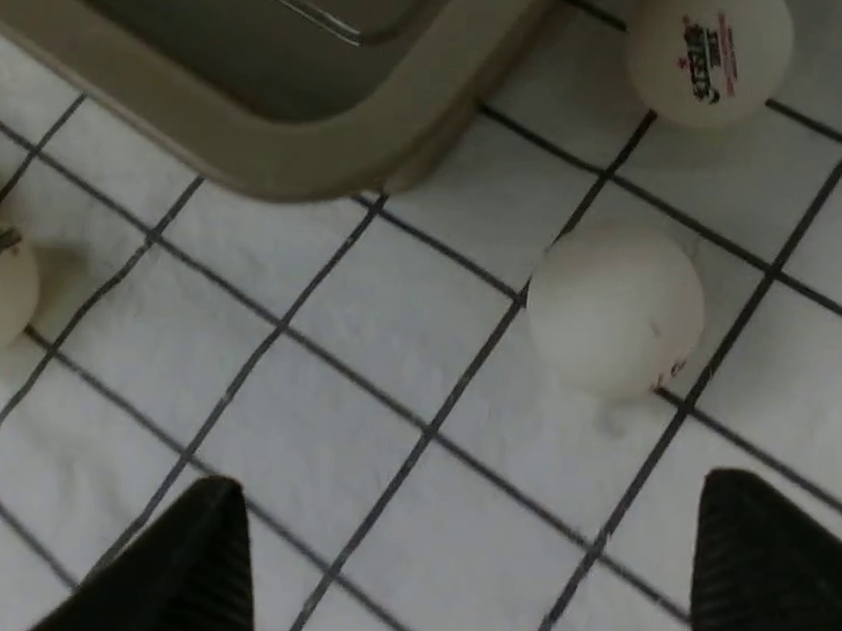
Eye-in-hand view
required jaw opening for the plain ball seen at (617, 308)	4.3 cm
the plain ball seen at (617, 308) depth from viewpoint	24.1 cm
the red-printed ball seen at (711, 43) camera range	25.2 cm
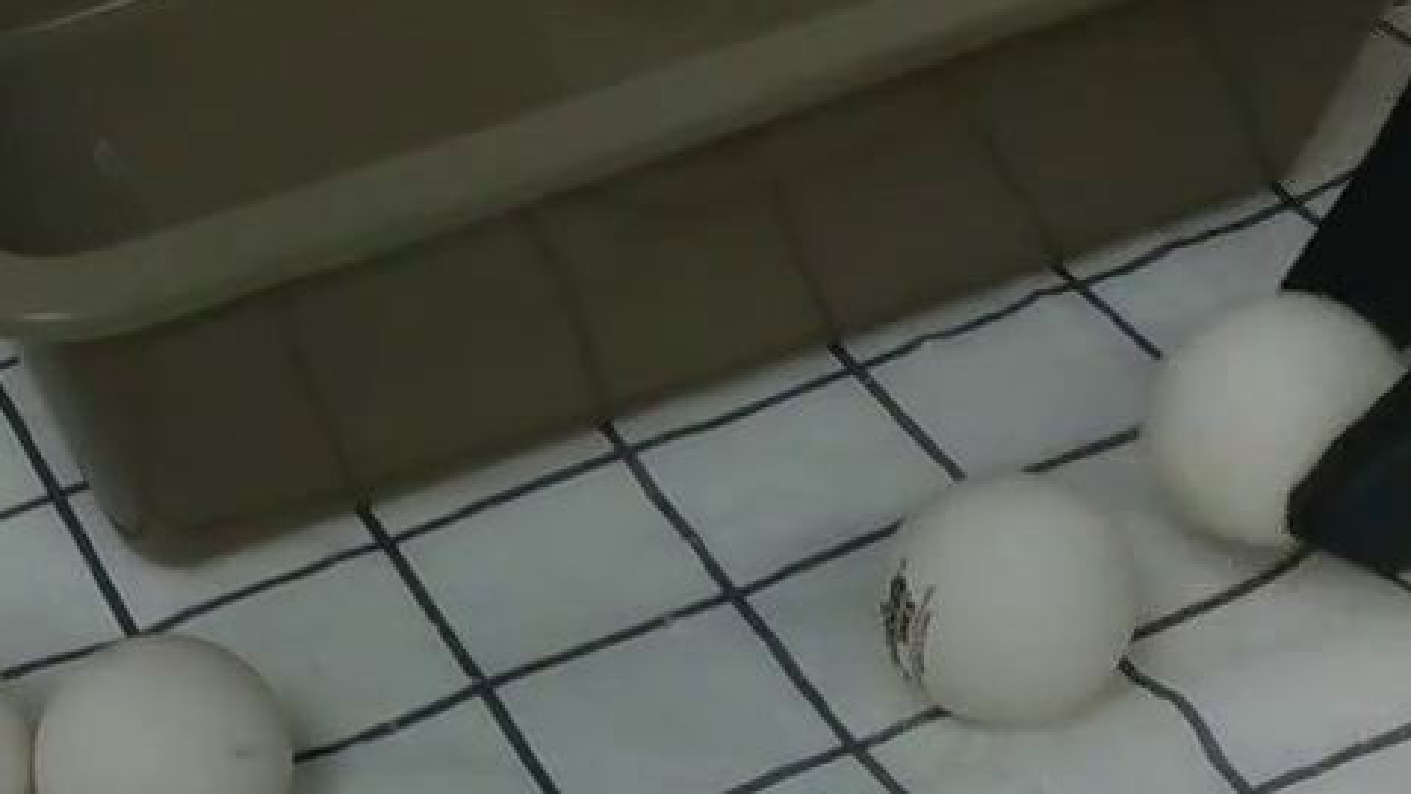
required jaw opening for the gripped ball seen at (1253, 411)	3.0 cm
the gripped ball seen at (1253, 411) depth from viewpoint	42.6 cm
